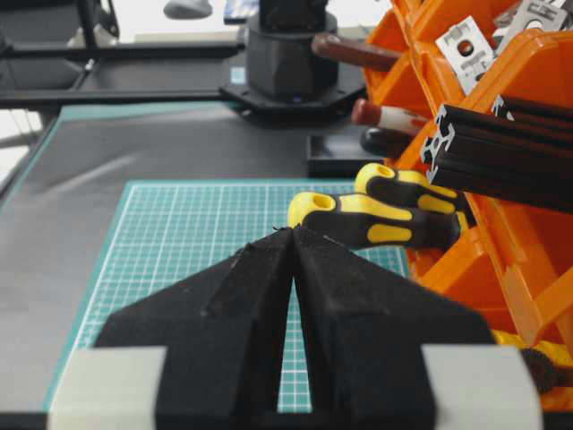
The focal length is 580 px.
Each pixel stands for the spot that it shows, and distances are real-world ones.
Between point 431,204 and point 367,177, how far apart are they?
51mm

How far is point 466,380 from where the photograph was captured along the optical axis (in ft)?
0.18

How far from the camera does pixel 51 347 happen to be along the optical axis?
434 mm

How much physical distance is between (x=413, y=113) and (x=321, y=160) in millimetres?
134

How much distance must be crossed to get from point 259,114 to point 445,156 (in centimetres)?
44.6

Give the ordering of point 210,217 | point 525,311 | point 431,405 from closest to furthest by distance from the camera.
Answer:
point 431,405
point 525,311
point 210,217

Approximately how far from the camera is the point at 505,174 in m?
0.26

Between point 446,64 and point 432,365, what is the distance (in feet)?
1.19

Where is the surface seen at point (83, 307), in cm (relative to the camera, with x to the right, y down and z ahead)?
(-15.8, 6.7, 46.0)

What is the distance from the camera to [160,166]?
610 millimetres

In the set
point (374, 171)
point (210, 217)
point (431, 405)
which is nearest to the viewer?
point (431, 405)

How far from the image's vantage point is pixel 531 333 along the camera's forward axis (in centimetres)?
26.4

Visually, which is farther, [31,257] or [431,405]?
[31,257]

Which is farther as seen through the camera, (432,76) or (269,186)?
(269,186)

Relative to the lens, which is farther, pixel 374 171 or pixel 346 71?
pixel 346 71

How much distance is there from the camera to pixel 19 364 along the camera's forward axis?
42.1 centimetres

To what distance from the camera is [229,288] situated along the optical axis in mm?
76

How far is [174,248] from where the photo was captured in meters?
0.51

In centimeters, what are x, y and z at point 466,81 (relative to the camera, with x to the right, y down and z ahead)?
(11.7, -9.1, 37.0)

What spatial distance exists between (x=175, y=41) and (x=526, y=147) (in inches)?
26.18

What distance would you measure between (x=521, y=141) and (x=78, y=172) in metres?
0.47

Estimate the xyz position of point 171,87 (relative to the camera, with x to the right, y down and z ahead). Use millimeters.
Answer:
(-144, -175, 747)

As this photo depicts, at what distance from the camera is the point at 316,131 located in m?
0.66
